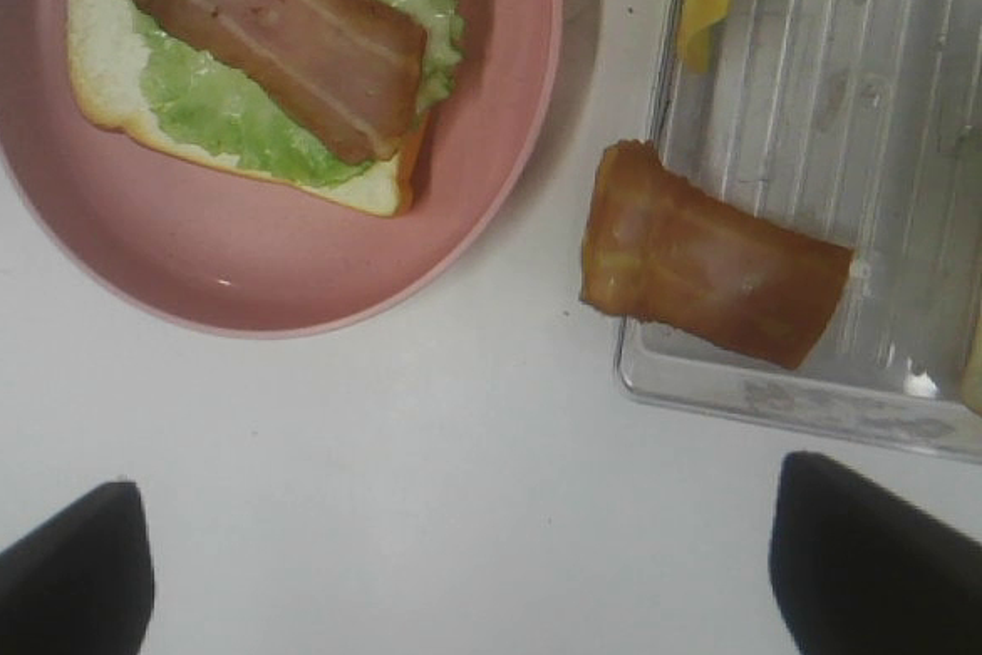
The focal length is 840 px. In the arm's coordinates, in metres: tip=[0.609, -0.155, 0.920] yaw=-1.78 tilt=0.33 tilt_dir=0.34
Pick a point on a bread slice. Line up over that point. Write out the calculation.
Bread slice: pixel (104, 46)
Where the gripper would land: (522, 356)
Gap right in the picture ≈ -0.141 m
Gap up in the picture ≈ 0.105 m
Picture right, in the arm's axes = (cos(yaw), sin(yaw)) = (cos(-1.78), sin(-1.78)) = (-0.208, -0.978)
Picture up, in the arm's axes = (-sin(yaw), cos(yaw)) = (0.978, -0.208)
Move = gap right · picture right + gap up · picture up = -0.141 · (-0.208, -0.978) + 0.105 · (0.978, -0.208) = (0.132, 0.116) m
Goal = tip + move = (0.609, -0.155) + (0.132, 0.116) = (0.741, -0.039) m
Length of the move = √(0.132² + 0.116²) = 0.176 m
Already lined up (within 0.02 m)? 0.176 ≥ 0.02, so no
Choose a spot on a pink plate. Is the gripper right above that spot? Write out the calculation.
Pink plate: pixel (223, 252)
Where the gripper would land: (522, 356)
Gap right in the picture ≈ -0.108 m
Gap up in the picture ≈ 0.035 m
Picture right, in the arm's axes = (cos(yaw), sin(yaw)) = (cos(-1.78), sin(-1.78)) = (-0.208, -0.978)
Picture up, in the arm's axes = (-sin(yaw), cos(yaw)) = (0.978, -0.208)
Move = gap right · picture right + gap up · picture up = -0.108 · (-0.208, -0.978) + 0.035 · (0.978, -0.208) = (0.057, 0.098) m
Goal = tip + move = (0.609, -0.155) + (0.057, 0.098) = (0.666, -0.057) m
Length of the move = √(0.057² + 0.098²) = 0.113 m
Lined up (within 0.02 m)? 0.113 ≥ 0.02, so no
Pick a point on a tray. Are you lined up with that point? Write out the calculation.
Tray: pixel (832, 121)
Where the gripper would land: (522, 356)
Gap right in the picture ≈ 0.096 m
Gap up in the picture ≈ 0.079 m
Picture right, in the arm's axes = (cos(yaw), sin(yaw)) = (cos(-1.78), sin(-1.78)) = (-0.208, -0.978)
Picture up, in the arm's axes = (-sin(yaw), cos(yaw)) = (0.978, -0.208)
Move = gap right · picture right + gap up · picture up = 0.096 · (-0.208, -0.978) + 0.079 · (0.978, -0.208) = (0.057, -0.110) m
Goal = tip + move = (0.609, -0.155) + (0.057, -0.110) = (0.666, -0.265) m
Length of the move = √(0.057² + (-0.110)²) = 0.124 m
Lined up (within 0.02 m)? 0.124 ≥ 0.02, so no
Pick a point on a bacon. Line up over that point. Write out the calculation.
Bacon: pixel (335, 56)
Where the gripper would land: (522, 356)
Gap right in the picture ≈ -0.059 m
Gap up in the picture ≈ 0.099 m
Picture right, in the arm's axes = (cos(yaw), sin(yaw)) = (cos(-1.78), sin(-1.78)) = (-0.208, -0.978)
Picture up, in the arm's axes = (-sin(yaw), cos(yaw)) = (0.978, -0.208)
Move = gap right · picture right + gap up · picture up = -0.059 · (-0.208, -0.978) + 0.099 · (0.978, -0.208) = (0.109, 0.037) m
Goal = tip + move = (0.609, -0.155) + (0.109, 0.037) = (0.718, -0.118) m
Length of the move = √(0.109² + 0.037²) = 0.115 m
Already lined up (within 0.02 m)? 0.115 ≥ 0.02, so no
